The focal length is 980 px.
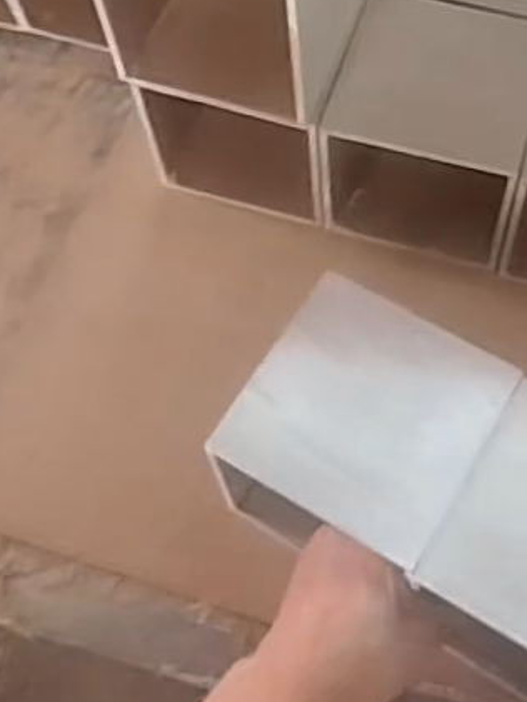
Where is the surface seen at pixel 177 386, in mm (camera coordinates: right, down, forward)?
(-52, 20, 621)

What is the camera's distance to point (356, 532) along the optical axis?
1.448 feet

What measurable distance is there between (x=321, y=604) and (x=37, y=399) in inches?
9.65

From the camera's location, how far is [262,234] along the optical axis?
639 millimetres

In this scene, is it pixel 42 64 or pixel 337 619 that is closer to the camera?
pixel 337 619

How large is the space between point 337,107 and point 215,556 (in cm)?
26.1

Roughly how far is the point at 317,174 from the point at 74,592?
272 millimetres

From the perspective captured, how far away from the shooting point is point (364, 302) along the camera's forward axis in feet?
1.599

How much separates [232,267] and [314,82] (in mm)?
159

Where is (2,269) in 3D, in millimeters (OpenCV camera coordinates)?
(-168, -55, 652)

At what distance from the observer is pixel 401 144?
0.531 metres

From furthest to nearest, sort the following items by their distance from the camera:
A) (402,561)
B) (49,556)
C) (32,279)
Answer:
(32,279) > (49,556) > (402,561)

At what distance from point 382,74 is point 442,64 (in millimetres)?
36

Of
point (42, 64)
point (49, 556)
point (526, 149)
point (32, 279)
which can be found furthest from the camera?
point (42, 64)

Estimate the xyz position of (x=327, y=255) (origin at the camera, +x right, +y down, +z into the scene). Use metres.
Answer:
(0.042, -0.062, 0.624)

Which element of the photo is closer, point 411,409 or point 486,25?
point 411,409

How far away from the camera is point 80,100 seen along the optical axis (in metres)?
0.697

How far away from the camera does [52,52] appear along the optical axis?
726mm

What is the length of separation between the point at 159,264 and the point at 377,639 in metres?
0.297

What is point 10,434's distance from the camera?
609 millimetres

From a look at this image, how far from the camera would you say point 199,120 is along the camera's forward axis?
2.110 feet

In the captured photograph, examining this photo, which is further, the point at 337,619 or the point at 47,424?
the point at 47,424

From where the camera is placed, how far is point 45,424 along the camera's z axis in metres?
0.611
